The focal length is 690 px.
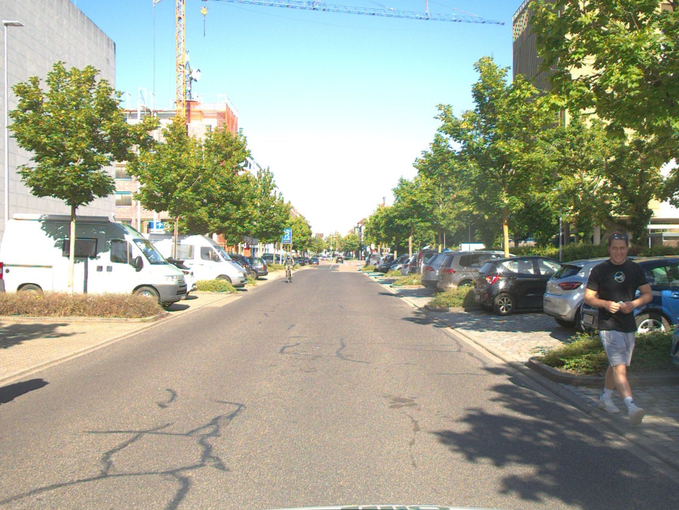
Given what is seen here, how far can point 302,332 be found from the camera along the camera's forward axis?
1378 centimetres

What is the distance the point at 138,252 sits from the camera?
19.2 m

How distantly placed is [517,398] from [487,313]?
1113cm

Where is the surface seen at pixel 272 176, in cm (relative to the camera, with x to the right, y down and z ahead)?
(-603, -671, 6163)

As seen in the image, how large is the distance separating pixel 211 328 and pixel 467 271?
1188 cm

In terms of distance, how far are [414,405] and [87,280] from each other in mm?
14513

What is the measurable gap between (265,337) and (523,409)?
6825 millimetres

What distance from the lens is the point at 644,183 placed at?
1212 inches

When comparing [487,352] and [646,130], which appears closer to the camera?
[646,130]

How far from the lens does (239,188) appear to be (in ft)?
119

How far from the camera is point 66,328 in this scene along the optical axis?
15.4 metres

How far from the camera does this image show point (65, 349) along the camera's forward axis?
1196 cm

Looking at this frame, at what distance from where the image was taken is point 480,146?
2073 cm

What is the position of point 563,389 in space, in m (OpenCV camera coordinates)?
(2.68, 1.53, 8.10)

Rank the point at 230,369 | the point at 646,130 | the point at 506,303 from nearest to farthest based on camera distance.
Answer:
1. the point at 230,369
2. the point at 646,130
3. the point at 506,303

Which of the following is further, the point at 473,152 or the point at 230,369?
the point at 473,152

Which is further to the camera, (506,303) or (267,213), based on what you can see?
(267,213)

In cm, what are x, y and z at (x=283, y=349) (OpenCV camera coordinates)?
(-92, 149, 1135)

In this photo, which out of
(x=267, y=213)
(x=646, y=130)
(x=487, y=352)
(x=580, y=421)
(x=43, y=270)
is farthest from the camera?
(x=267, y=213)

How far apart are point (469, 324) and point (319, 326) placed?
3.56 m

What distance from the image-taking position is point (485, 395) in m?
7.81

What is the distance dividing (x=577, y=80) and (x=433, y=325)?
686 cm

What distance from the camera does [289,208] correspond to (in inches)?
2440
